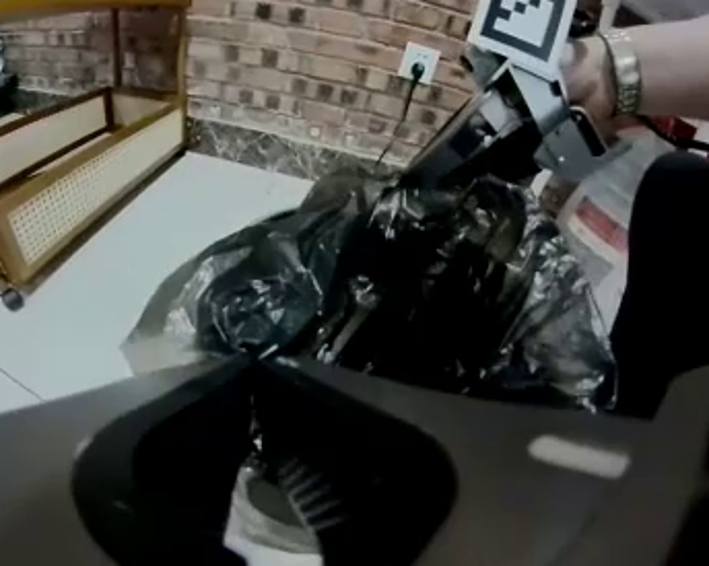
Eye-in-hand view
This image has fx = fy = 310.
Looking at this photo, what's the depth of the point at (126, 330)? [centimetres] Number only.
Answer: 40.3
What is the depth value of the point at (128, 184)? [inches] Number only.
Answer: 21.1
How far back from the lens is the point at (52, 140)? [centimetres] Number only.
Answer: 47.8
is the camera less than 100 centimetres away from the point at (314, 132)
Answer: yep
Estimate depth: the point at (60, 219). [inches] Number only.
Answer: 14.2
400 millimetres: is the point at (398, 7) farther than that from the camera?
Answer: yep
